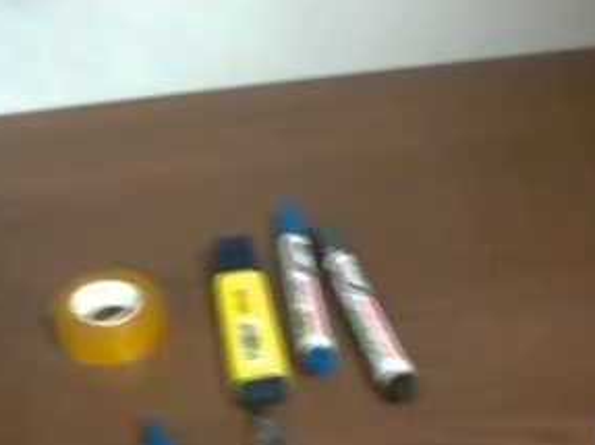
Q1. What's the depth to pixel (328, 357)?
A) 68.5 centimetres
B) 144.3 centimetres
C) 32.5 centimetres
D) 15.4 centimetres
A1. C

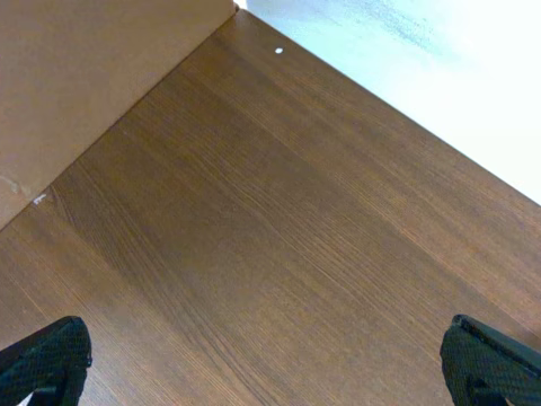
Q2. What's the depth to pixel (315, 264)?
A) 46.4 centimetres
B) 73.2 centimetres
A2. A

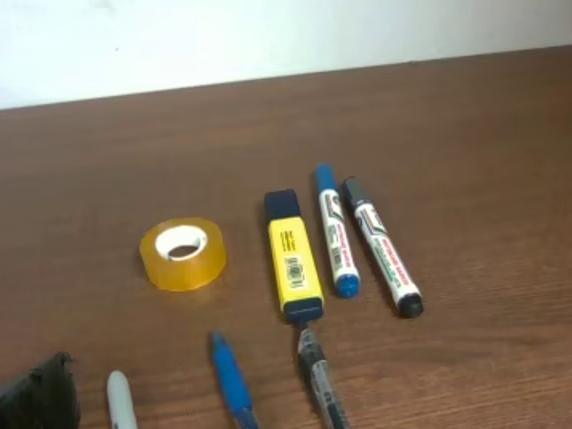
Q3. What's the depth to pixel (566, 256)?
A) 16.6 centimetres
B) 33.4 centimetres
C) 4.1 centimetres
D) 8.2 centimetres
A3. B

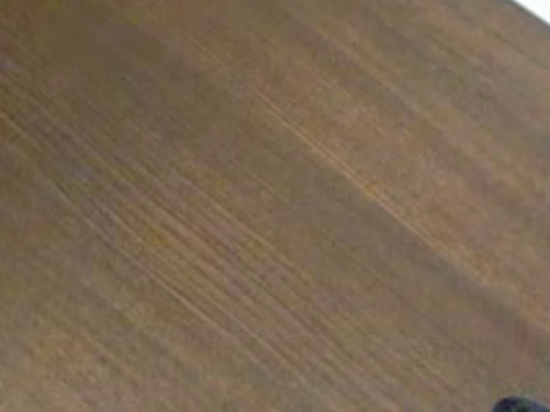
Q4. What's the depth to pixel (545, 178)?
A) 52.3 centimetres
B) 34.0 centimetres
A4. A

